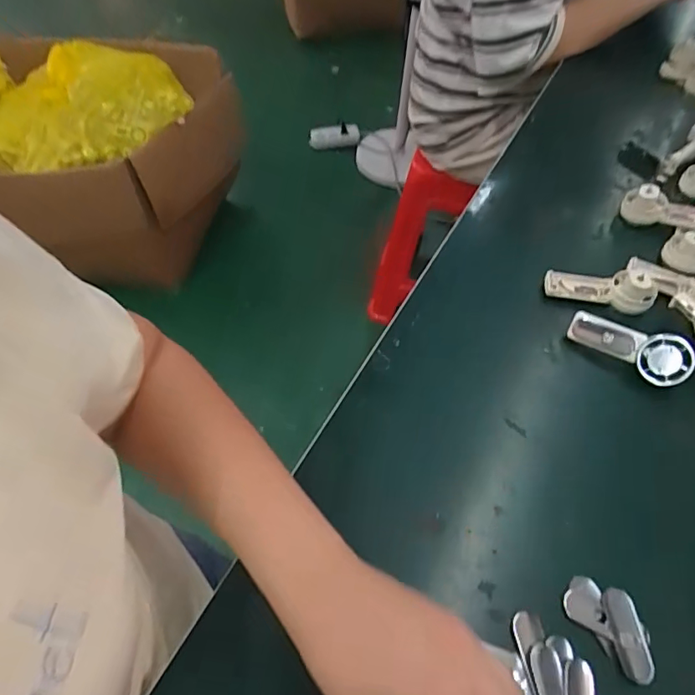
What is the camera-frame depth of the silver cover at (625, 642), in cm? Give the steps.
Edge pixels: (612, 587), (646, 685)
True span across the view ≈ 6.4 cm
Span in pixels = √((646 - 612)² + (685 - 587)²) = 104 px
Focal length ≈ 520 px
Distance = focal length × true span / span in pixels = 520 × 6.4 / 104 = 32.0 cm
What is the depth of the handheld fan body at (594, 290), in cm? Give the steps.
Edge pixels: (543, 286), (657, 295)
True span across the view ≈ 10.5 cm
Span in pixels = √((657 - 543)² + (295 - 286)²) = 114 px
Distance = focal length × true span / span in pixels = 520 × 10.5 / 114 = 47.9 cm
